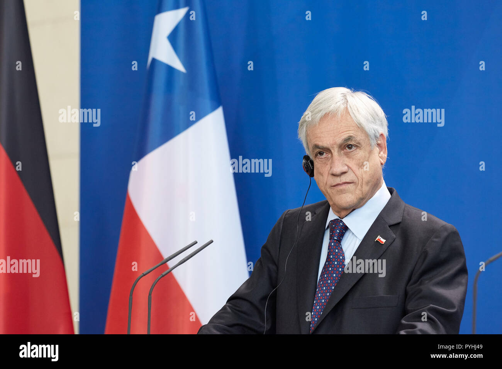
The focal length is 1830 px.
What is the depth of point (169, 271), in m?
3.618
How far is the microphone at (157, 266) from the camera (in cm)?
360.6
